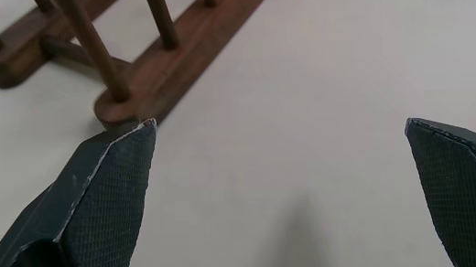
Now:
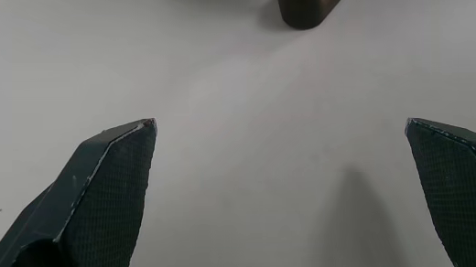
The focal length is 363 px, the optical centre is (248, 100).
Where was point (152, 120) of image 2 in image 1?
on the gripper
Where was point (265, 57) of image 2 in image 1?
hidden
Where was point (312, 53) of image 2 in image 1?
hidden
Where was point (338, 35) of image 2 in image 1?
[160, 154]
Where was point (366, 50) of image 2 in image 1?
[183, 174]
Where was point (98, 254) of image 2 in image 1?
on the gripper
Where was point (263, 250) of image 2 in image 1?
out of view
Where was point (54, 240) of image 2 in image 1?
on the gripper
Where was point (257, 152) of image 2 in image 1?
out of view
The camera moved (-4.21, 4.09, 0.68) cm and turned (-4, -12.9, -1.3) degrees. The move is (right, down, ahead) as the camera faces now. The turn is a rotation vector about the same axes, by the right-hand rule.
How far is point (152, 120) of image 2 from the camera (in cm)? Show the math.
Same point in image 1: it moves with the camera, so can't triangulate
Depth by eye ≈ 10.0 cm
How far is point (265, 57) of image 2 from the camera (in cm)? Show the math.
Same point in image 1: hidden, so can't triangulate
Depth by eye ≈ 16.3 cm
